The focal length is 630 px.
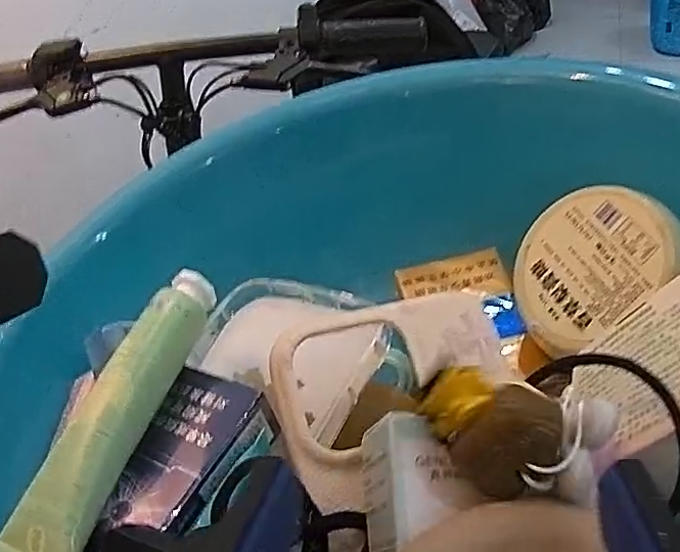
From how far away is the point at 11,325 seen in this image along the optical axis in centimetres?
23.9

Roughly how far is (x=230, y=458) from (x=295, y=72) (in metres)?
0.431

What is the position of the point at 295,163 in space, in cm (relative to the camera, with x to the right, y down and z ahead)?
(-2.3, -5.5, 30.5)

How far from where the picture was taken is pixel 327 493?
0.528 feet

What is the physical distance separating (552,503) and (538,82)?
199mm

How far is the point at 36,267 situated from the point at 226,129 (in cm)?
18.8

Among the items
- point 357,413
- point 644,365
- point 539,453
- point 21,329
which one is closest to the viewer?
point 539,453

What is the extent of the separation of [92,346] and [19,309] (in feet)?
0.362

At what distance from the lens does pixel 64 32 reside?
945 millimetres

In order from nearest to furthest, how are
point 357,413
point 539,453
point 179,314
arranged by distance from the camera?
point 539,453 < point 357,413 < point 179,314

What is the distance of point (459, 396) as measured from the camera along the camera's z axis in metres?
0.144

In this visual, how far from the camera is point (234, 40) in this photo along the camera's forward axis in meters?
0.573

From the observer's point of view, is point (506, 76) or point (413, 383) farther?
point (506, 76)

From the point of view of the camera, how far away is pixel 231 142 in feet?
0.992

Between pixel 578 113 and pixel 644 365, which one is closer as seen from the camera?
pixel 644 365

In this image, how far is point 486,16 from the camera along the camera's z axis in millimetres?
2402

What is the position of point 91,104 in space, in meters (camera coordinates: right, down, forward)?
(-0.240, -0.162, 0.551)

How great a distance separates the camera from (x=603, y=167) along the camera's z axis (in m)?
0.249

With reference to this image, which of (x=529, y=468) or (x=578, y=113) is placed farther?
(x=578, y=113)

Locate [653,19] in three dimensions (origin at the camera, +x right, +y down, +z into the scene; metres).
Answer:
(1.177, -1.022, 2.082)

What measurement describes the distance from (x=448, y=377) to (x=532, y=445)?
2.9 cm

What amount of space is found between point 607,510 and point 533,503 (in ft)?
0.102

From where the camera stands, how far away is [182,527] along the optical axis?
0.165m
